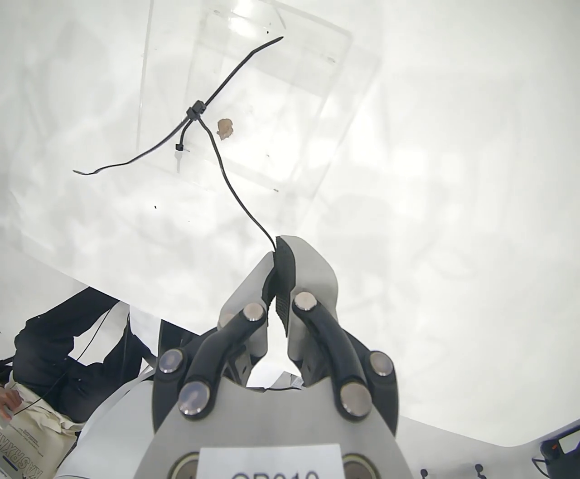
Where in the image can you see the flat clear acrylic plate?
[316,90]

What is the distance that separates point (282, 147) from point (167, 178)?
100 mm

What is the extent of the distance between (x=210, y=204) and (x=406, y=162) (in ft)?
0.508

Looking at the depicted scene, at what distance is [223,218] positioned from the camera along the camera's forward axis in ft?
0.622

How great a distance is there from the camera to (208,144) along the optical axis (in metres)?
0.161

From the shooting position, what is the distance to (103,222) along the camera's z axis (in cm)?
21.0

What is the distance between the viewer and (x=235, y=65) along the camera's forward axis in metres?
0.135

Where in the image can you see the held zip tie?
[227,181]

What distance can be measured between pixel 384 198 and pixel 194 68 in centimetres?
16.2

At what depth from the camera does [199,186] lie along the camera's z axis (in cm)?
17.9

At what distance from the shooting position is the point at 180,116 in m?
0.154

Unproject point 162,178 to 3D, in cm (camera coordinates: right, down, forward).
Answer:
(-10.4, -5.3, 18.0)

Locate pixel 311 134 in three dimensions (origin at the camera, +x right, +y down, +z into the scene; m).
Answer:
(0.017, -0.074, 0.149)

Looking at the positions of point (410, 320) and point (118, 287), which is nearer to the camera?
point (410, 320)

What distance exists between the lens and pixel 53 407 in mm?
649

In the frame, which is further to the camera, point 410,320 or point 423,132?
point 410,320

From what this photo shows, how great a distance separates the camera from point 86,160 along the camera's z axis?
18.1cm

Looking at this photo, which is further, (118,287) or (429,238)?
(118,287)

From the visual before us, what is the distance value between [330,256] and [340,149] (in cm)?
8.9
